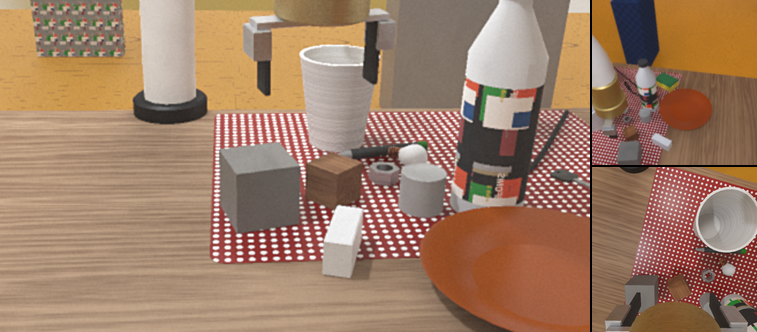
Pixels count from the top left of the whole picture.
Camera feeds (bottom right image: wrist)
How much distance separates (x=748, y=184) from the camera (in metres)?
0.24

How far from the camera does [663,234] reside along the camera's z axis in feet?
0.83

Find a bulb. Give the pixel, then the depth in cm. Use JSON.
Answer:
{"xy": [727, 267], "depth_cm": 24.1}

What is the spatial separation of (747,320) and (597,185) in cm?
38.4

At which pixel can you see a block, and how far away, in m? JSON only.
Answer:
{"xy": [645, 289], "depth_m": 0.211}

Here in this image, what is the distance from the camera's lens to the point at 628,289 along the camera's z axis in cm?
21.1

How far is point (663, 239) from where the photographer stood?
10.05 inches

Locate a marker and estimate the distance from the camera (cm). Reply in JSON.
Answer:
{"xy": [711, 251], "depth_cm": 24.8}

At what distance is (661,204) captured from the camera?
246 mm

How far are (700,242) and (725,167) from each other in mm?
973

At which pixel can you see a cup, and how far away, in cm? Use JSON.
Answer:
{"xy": [727, 219], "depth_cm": 21.8}

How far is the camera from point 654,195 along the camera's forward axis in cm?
24.4

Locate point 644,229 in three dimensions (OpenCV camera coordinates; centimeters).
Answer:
(-6.7, -4.4, 25.2)

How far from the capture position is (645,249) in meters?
0.26

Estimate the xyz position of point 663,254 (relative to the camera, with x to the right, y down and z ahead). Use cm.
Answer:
(-2.4, 1.0, 25.9)

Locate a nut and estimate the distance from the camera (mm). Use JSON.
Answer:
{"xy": [709, 278], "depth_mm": 260}

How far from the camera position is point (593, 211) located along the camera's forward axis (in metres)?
0.25

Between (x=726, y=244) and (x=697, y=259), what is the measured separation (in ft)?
0.28

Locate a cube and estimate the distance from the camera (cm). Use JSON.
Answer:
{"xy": [679, 287], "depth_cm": 23.1}

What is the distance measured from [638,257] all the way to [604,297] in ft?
0.42
